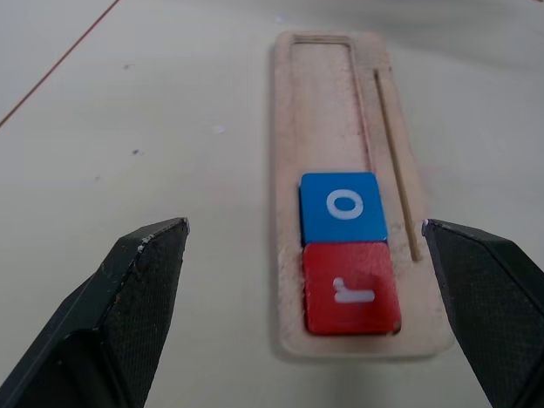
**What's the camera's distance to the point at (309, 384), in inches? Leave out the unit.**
4.3

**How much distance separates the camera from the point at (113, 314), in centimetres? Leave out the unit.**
6.0

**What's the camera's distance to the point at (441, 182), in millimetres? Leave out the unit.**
141

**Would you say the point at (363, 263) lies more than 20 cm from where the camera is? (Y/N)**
N

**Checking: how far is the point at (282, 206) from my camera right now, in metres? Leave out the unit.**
0.134

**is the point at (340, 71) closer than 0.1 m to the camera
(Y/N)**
N

